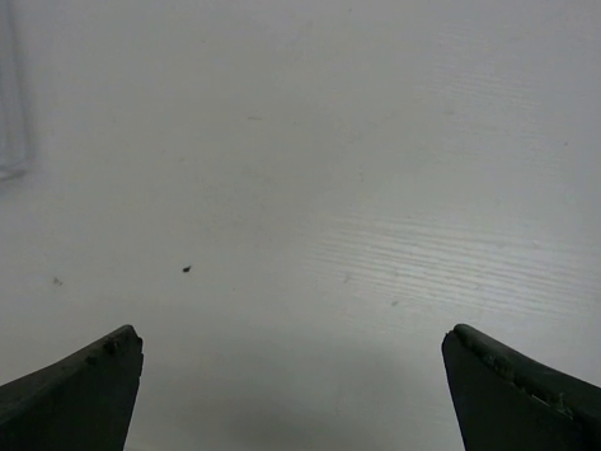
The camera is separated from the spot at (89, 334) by thirty-eight centimetres.
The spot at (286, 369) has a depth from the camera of thirty-six centimetres.
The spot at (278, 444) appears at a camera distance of thirty-five centimetres.
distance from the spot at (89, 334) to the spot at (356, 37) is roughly thirty-one centimetres
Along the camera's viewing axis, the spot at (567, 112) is thirty-seven centimetres out.
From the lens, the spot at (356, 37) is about thirty-nine centimetres away.
